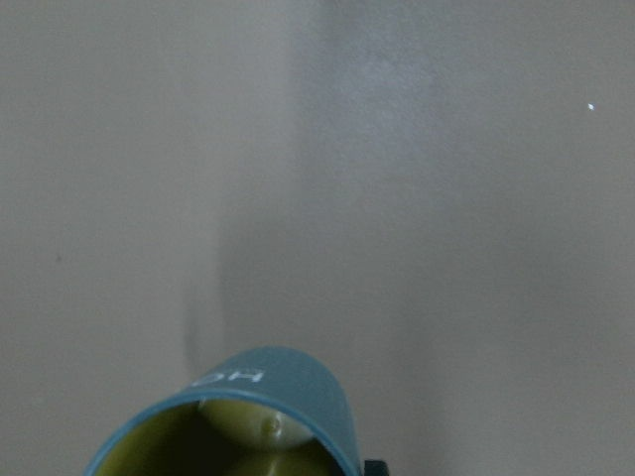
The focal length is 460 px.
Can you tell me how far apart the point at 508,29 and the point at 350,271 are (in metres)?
0.189

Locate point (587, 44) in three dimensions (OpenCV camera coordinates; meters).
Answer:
(0.171, -0.122, 0.290)

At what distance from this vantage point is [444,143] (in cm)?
29.4

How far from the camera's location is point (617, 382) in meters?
0.259

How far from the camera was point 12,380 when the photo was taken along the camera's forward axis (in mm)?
309

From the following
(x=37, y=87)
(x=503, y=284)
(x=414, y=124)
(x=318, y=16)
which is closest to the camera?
(x=503, y=284)

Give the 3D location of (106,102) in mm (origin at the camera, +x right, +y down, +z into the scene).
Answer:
(-153, -97, 332)

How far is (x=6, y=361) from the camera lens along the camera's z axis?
312mm

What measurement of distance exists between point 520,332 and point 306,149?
175 mm

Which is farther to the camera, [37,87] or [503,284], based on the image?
[37,87]

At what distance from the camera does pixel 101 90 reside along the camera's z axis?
0.334m

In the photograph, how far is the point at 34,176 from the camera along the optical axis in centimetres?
33.1

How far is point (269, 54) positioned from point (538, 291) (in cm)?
23.4

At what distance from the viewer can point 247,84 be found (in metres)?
0.319

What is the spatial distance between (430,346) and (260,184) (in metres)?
0.149

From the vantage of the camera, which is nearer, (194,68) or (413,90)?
(413,90)

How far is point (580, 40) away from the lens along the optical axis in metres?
0.291

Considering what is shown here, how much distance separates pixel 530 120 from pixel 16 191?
356 mm

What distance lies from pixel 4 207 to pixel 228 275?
17.7cm

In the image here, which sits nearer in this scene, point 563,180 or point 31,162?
point 563,180

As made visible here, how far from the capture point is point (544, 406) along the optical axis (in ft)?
0.861

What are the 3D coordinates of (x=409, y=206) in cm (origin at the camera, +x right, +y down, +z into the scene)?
(5.7, -1.9, 29.1)

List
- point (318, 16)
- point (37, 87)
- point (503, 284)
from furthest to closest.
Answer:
point (37, 87) > point (318, 16) > point (503, 284)
